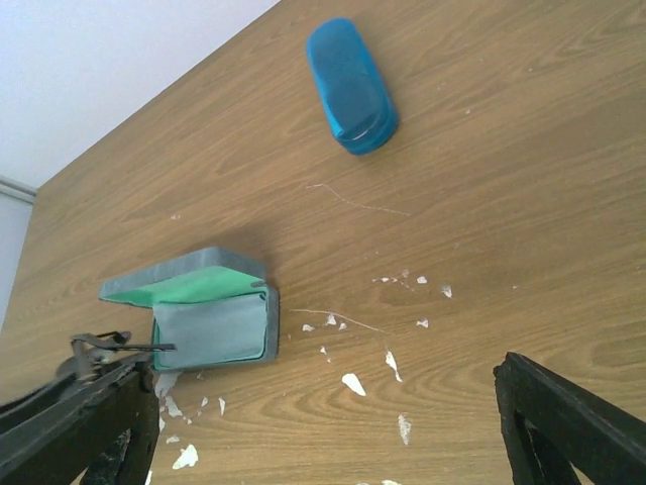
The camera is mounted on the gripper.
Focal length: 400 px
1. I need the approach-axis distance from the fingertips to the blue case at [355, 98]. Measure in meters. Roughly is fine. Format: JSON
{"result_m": 0.28}
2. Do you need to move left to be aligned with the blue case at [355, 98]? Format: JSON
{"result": false}
